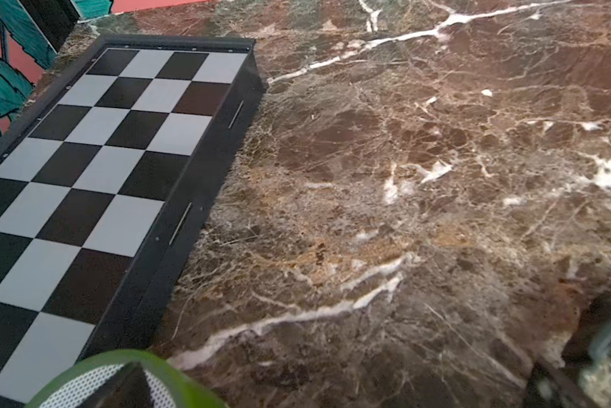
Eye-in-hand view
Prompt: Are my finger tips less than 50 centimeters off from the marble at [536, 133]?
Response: yes

